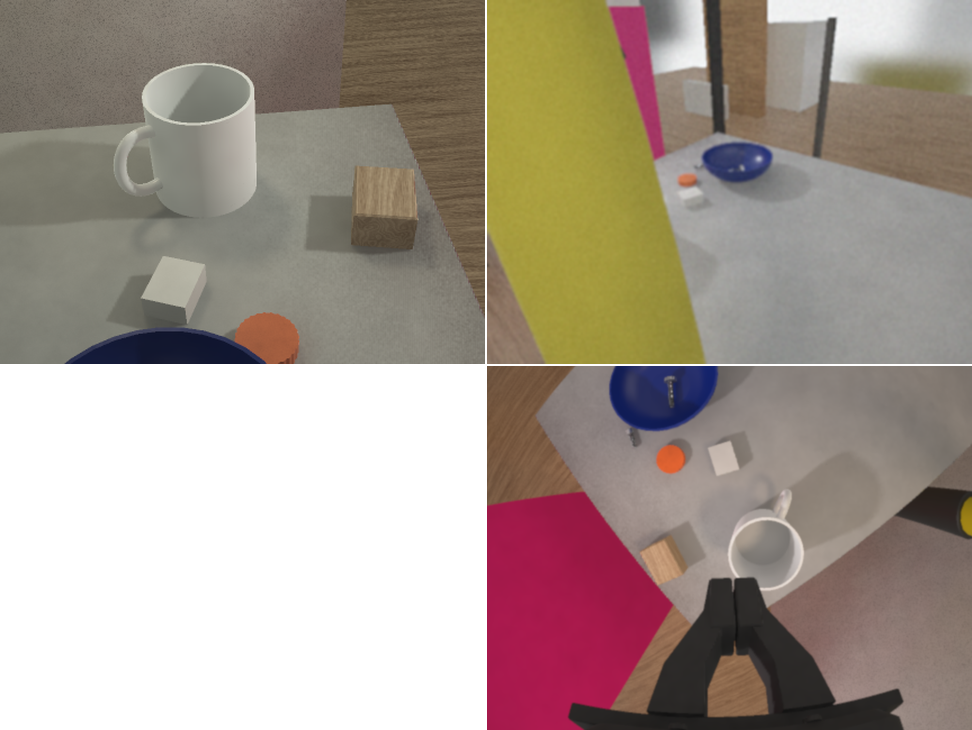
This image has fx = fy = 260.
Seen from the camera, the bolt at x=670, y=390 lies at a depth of 0.328 metres.
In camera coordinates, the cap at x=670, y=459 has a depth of 0.360 metres.
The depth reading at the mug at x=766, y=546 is 0.390 metres.
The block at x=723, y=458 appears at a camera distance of 0.348 metres.
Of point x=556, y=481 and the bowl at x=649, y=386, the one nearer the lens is the bowl at x=649, y=386.
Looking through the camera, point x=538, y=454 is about 1.073 metres away.
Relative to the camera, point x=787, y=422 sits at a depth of 0.345 metres.
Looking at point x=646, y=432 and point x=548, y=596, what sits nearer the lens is point x=646, y=432.
